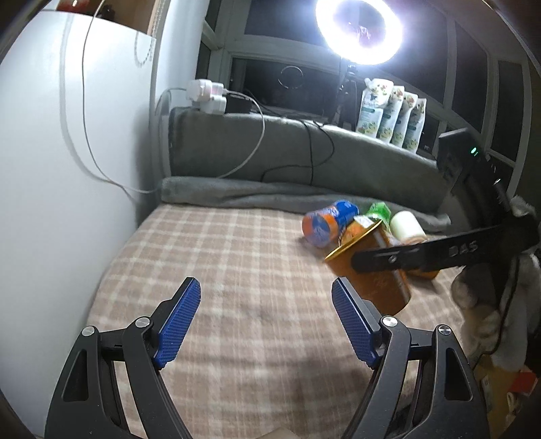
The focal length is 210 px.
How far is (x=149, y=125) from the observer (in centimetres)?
38.9

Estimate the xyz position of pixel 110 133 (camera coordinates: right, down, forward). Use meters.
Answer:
(-0.270, -0.158, 0.257)

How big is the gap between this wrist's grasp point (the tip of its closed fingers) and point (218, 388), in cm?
13.6

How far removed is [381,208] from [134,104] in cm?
57.8

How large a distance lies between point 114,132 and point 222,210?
276mm

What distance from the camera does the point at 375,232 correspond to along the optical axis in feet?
0.57

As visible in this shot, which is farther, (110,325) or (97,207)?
(97,207)

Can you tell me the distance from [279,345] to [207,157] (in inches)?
15.80

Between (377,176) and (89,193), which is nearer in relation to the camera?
(89,193)

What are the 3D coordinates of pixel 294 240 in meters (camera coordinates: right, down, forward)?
(0.050, 0.029, 0.381)

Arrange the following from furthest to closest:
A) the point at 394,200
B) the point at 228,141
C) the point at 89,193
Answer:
the point at 394,200 → the point at 228,141 → the point at 89,193

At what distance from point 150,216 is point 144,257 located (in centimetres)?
12.5

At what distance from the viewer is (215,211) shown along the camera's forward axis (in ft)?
1.40

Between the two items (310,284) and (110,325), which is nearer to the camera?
(110,325)

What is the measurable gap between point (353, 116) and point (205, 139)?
39.5cm

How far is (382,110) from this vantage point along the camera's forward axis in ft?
1.71

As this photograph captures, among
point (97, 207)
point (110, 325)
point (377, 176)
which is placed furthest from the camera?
point (377, 176)

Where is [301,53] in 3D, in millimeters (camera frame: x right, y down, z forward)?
(191, -948, 844)

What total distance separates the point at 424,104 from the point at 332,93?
0.67 meters

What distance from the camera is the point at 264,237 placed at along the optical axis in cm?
37.7

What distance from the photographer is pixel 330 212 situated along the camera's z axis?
1.189 feet

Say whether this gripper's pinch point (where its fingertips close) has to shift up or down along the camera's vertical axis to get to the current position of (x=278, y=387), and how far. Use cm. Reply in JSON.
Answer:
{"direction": "down", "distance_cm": 13.0}

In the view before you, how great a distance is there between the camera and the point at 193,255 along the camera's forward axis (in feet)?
1.02

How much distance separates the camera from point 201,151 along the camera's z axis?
432mm

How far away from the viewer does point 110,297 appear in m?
0.21

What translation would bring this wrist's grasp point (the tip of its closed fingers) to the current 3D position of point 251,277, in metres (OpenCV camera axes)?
(-0.022, 0.039, 0.160)

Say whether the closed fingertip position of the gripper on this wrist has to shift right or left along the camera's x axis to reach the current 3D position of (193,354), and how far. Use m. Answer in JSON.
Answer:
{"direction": "left", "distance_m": 0.078}
